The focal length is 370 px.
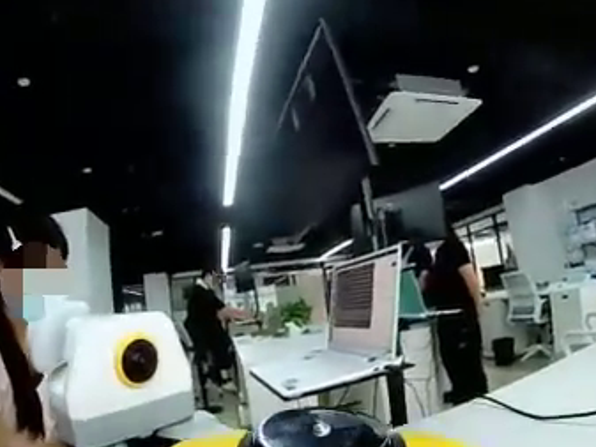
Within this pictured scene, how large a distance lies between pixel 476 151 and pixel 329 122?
14.488 ft

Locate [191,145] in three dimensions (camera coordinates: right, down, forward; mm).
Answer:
(-1129, -845, 3817)

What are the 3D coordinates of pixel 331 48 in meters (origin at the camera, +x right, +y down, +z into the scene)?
(0.063, -0.360, 0.702)

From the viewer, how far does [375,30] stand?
8.238 ft

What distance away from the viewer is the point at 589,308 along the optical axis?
2435 mm

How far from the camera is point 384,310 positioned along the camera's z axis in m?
0.770

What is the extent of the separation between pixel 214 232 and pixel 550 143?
5.450 m

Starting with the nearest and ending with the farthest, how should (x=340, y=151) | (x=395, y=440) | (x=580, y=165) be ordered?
(x=395, y=440), (x=340, y=151), (x=580, y=165)

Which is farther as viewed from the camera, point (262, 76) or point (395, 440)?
point (262, 76)

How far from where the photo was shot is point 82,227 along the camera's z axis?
14.439 ft

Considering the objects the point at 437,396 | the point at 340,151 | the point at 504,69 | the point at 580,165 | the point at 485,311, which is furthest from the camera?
the point at 580,165

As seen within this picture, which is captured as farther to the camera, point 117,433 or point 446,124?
point 446,124

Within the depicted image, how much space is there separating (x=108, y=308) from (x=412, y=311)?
4.549 m

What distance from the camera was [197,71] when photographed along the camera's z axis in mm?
2730

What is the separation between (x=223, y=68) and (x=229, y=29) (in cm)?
43.0

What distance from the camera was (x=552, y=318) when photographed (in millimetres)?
2723

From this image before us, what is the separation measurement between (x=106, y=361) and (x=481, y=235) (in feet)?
20.849

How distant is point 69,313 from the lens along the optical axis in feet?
0.548

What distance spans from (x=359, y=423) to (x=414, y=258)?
2.447 metres

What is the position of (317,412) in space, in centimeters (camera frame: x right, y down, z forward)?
(0.6, 6.6, 11.8)

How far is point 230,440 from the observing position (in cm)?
9.2

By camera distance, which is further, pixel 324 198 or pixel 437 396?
pixel 437 396

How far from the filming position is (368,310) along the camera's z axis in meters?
0.840
